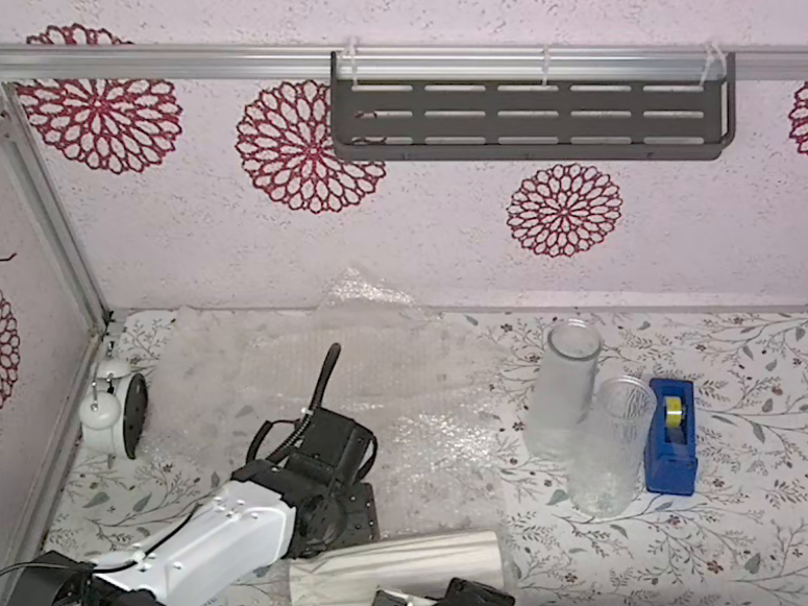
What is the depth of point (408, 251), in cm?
120.3
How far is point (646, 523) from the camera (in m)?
1.002
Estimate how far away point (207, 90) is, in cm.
99.3
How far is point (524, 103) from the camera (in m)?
0.960
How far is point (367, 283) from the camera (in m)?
1.222
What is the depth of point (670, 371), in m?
1.171
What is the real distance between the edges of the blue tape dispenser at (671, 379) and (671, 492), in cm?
15.5
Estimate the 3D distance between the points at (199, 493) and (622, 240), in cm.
72.2
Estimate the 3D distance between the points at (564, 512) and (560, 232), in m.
0.432
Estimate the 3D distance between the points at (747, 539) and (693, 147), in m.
0.495
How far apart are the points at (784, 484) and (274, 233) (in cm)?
80.2
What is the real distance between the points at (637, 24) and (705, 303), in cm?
49.6
